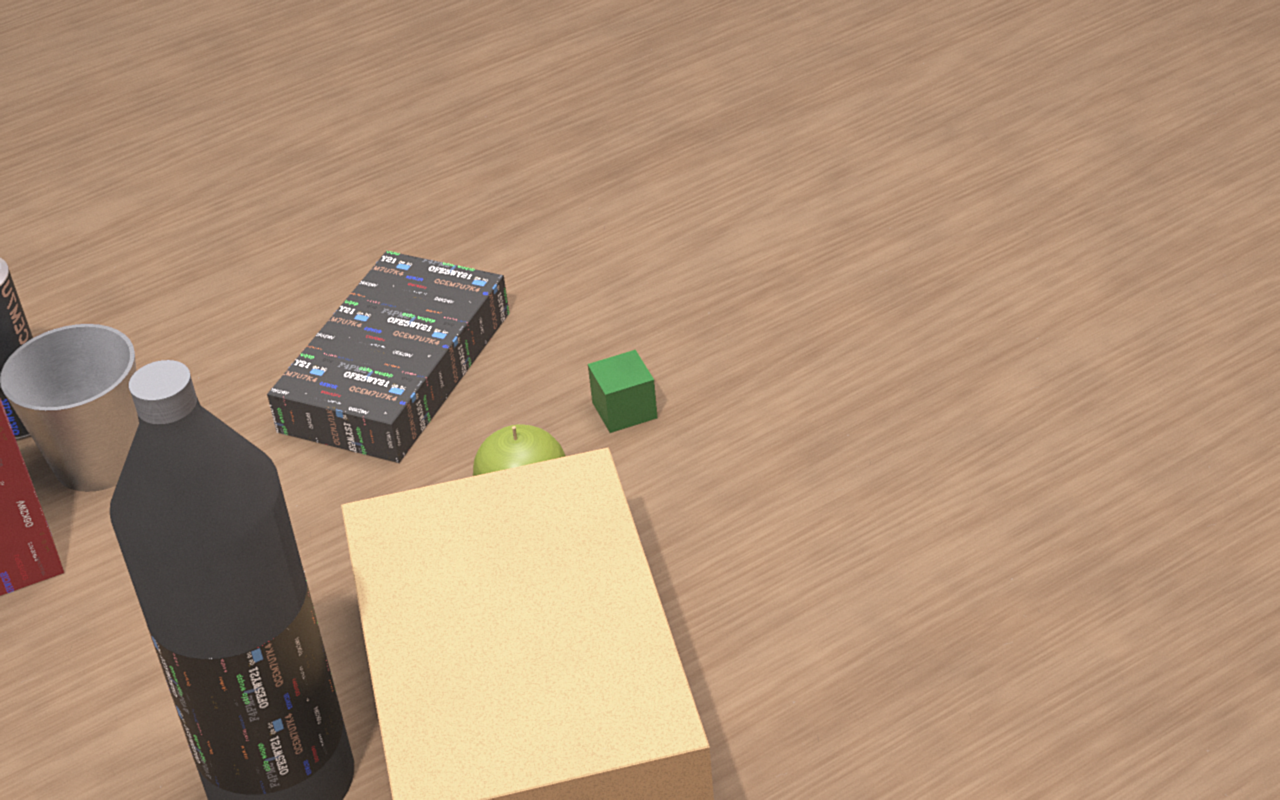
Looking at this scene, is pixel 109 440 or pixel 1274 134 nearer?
pixel 109 440

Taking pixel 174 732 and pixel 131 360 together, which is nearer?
pixel 174 732

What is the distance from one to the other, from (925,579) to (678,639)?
16.3 cm

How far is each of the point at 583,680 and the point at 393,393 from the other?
0.342m

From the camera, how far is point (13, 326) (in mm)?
1380

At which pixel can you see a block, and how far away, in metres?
[622, 391], 1.373 metres

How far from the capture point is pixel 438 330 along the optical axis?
1.432 metres

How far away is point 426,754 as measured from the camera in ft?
3.559

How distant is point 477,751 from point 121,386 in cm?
41.5

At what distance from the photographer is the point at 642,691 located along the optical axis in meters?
1.107

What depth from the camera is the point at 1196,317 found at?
4.724 feet

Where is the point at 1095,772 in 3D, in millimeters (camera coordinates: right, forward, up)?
(261, 1143, -213)

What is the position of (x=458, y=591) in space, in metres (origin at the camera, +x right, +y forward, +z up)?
(-0.107, 1.175, -0.113)

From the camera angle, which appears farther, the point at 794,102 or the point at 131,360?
the point at 794,102

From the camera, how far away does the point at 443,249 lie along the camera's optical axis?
1570 millimetres

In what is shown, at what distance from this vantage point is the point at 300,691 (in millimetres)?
1093

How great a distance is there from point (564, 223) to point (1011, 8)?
0.485 metres

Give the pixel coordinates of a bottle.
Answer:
(227, 600)

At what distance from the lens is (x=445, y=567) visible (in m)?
1.191
